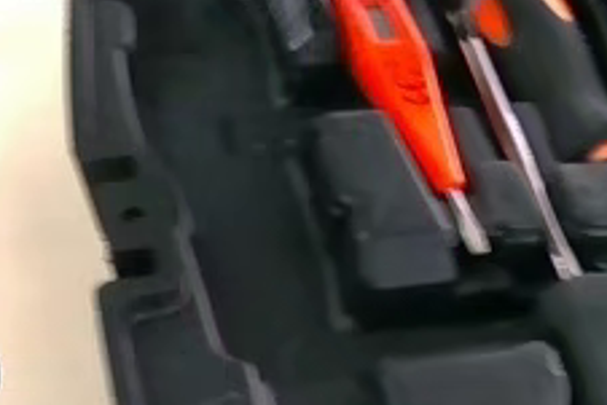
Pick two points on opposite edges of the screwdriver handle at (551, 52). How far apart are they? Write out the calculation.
Physical size ≈ 2.0 cm
Opposite edges: (507, 79), (580, 35)
Size in pixels = √((580 - 507)² + (79 - 35)²) = 85 px
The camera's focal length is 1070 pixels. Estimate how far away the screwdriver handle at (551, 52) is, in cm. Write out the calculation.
Distance = focal length · physical size / size in pixels = 1070 · 2.0 / 85 = 25.2 cm
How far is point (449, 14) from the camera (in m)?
0.262
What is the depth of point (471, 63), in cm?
25.1
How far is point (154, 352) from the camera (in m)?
0.201
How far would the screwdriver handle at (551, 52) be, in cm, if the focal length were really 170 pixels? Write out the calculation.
Distance = focal length · physical size / size in pixels = 170 · 2.0 / 85 = 4.0 cm
